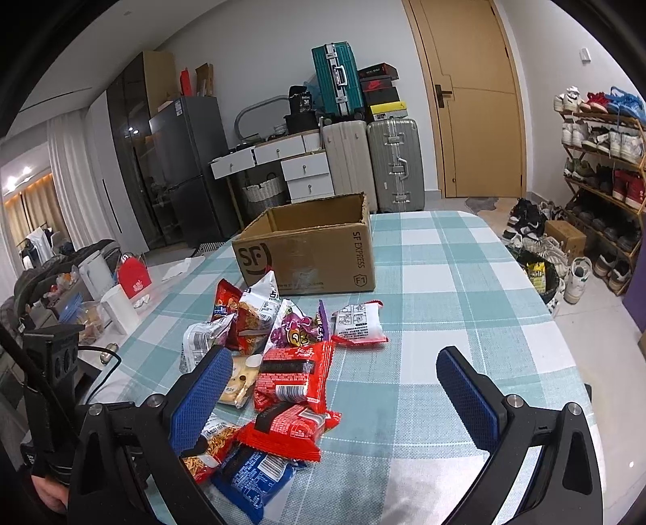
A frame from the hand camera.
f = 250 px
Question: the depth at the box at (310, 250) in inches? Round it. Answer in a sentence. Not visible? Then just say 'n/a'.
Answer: The box at (310, 250) sits about 14 inches away.

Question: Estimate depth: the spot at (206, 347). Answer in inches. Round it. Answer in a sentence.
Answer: I'd estimate 10 inches.

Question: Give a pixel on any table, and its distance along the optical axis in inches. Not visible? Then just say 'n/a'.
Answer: (464, 307), 12 inches

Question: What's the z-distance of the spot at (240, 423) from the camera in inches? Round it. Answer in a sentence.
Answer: The camera is 9 inches from the spot at (240, 423).

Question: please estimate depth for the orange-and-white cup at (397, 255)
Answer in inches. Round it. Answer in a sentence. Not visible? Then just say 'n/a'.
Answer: n/a

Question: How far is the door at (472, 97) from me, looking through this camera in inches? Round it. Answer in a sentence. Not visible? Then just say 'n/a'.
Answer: The depth is 63 inches.

